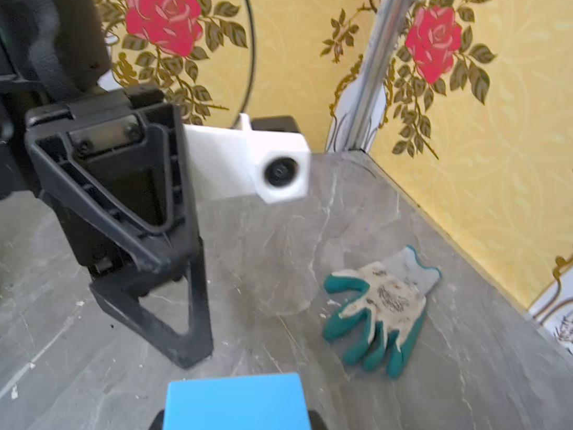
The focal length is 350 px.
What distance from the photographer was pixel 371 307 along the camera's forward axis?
19.12 inches

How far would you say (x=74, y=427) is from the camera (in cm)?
30.6

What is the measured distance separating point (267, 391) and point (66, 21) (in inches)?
6.96

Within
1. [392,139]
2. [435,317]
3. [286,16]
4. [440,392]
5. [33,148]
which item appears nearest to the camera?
[33,148]

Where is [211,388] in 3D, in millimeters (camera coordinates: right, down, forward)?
(-18, 38, 79)

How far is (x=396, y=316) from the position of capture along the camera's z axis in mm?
488

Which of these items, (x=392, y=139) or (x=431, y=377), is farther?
(x=392, y=139)

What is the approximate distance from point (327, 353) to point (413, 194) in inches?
16.27

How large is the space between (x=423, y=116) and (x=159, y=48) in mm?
490

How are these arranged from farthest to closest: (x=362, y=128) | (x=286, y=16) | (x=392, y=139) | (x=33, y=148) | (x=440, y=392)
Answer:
(x=362, y=128) > (x=392, y=139) > (x=286, y=16) > (x=440, y=392) > (x=33, y=148)

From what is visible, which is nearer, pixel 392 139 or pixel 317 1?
pixel 317 1

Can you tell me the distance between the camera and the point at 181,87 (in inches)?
25.44

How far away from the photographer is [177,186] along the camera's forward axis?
141mm

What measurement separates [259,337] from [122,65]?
0.480m

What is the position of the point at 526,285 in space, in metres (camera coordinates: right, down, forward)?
(0.346, 0.098, 0.582)

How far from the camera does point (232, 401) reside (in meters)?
0.078

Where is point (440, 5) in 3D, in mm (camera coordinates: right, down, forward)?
(252, -329, 659)

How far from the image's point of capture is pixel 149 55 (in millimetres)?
592

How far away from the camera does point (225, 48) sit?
63.9 cm

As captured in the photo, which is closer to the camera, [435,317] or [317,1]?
[435,317]

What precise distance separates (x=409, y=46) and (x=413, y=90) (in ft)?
0.247

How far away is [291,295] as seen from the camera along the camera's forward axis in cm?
49.7

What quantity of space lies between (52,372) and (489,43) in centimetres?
72.3
